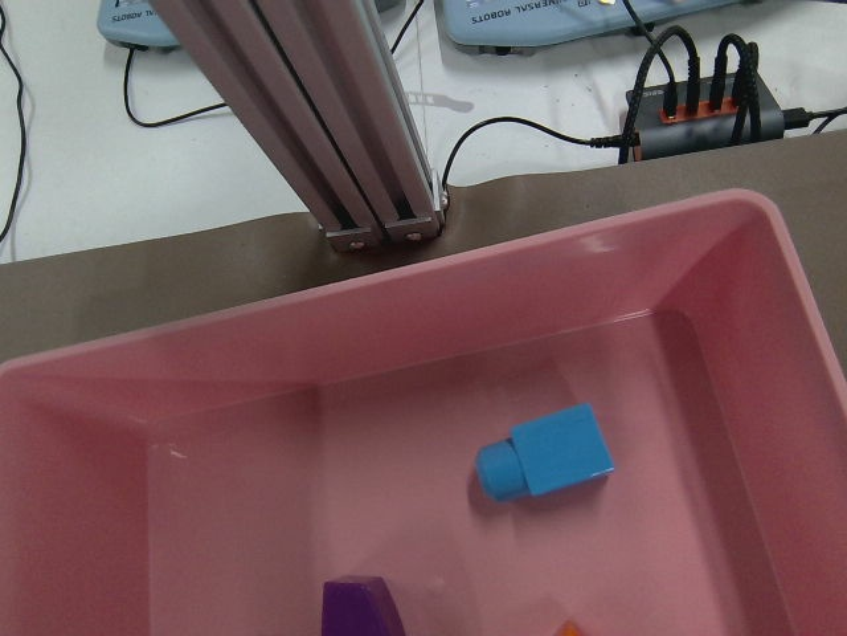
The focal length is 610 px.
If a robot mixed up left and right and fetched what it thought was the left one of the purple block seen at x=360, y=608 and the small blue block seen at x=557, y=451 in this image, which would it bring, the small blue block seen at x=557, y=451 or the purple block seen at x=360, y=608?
The small blue block
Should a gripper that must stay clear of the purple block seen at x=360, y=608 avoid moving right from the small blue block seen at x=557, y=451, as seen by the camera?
No
